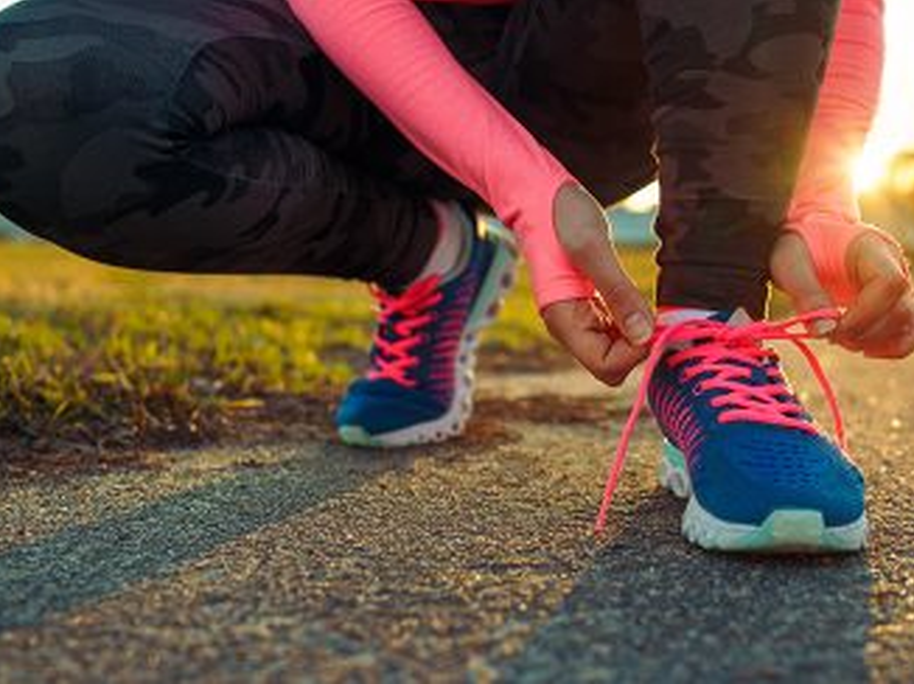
Q1. Estimate how far from the lens the blue running shoe at (749,444) is.
A1. Approximately 97.0 cm

